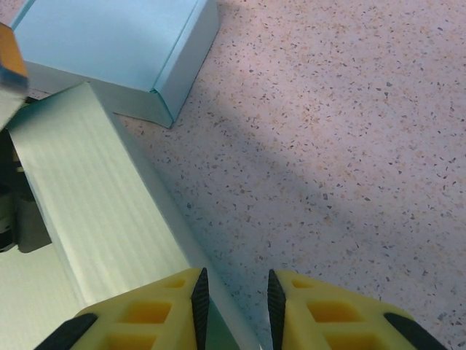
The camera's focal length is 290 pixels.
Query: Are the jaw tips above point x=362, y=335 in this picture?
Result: Yes.
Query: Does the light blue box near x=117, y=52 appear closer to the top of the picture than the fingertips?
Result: Yes.
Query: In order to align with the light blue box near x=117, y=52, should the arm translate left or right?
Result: Left.
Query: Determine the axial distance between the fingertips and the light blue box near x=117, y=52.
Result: About 16.0 centimeters.
